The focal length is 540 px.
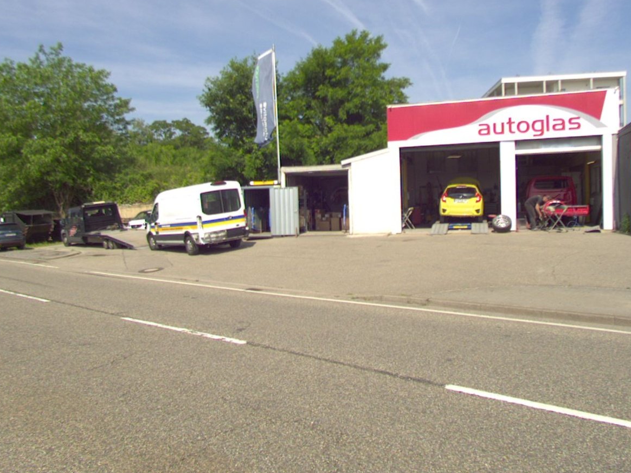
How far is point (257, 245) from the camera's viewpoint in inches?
837

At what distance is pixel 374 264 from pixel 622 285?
245 inches

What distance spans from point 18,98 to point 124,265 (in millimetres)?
20582

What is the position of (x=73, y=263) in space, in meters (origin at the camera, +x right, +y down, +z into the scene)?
(-9.53, 1.01, 21.33)

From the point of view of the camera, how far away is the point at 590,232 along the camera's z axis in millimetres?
18217

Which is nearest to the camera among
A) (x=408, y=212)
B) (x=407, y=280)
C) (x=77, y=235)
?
(x=407, y=280)

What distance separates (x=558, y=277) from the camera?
11814 mm

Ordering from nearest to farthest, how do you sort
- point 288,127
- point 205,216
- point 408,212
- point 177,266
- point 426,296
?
1. point 426,296
2. point 177,266
3. point 205,216
4. point 408,212
5. point 288,127

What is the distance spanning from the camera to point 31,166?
31628 millimetres

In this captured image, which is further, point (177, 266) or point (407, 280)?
point (177, 266)

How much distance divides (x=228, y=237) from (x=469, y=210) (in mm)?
9225

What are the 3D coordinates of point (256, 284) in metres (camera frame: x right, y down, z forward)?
(-1.46, 1.15, 13.49)

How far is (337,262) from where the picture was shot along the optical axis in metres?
15.9

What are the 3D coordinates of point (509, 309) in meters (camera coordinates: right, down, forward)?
(3.11, 1.14, 8.72)

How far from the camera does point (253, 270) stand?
1562 centimetres

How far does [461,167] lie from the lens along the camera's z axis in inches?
1117

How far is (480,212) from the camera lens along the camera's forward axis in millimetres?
20845

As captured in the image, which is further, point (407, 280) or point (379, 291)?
point (407, 280)

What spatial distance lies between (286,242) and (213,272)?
18.7ft

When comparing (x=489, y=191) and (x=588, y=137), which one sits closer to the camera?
(x=588, y=137)

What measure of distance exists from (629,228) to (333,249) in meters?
9.68

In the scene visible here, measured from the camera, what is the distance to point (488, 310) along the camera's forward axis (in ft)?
29.2

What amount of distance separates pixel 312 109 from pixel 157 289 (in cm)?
2218
